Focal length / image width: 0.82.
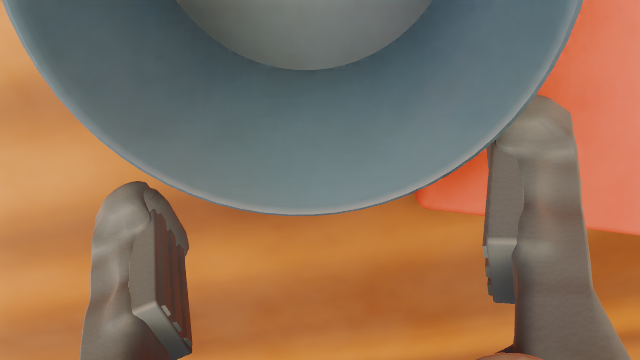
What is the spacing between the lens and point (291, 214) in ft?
0.311

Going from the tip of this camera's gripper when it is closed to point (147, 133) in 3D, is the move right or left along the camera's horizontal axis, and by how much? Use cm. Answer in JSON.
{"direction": "left", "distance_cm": 3.1}

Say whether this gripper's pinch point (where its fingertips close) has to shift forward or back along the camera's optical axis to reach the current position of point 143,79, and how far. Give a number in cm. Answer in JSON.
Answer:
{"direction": "back", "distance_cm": 2.5}

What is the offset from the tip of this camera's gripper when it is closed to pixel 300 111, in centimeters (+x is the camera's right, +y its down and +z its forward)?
(-0.5, -1.4, -0.7)

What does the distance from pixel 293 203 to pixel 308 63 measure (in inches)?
1.80

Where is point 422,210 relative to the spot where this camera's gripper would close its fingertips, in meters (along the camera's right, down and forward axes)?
(0.032, 0.011, 0.044)

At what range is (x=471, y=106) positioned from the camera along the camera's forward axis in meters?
0.091

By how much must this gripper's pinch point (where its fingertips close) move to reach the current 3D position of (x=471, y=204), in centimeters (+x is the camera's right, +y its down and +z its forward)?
(4.2, 0.8, 2.6)

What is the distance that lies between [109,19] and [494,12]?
69mm

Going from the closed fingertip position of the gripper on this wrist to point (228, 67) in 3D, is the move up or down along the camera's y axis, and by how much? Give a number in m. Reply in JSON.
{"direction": "up", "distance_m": 0.025}

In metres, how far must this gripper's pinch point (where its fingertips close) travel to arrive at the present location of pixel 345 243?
0.058

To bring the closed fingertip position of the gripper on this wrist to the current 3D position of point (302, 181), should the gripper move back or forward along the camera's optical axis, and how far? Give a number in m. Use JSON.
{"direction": "back", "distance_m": 0.024}

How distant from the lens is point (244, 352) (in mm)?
214

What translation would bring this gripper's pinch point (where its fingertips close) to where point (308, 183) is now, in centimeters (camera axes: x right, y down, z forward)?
(-0.3, 0.2, -2.4)

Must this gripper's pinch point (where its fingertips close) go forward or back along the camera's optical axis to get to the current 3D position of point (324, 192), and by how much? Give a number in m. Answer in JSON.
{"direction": "back", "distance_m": 0.026}

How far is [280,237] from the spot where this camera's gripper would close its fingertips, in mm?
57

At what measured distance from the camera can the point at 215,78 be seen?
0.377ft

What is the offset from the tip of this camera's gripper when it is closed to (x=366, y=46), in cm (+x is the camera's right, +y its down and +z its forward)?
(1.0, -3.1, 0.1)

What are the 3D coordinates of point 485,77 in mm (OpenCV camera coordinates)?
(29, -18, 90)

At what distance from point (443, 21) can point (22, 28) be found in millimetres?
78
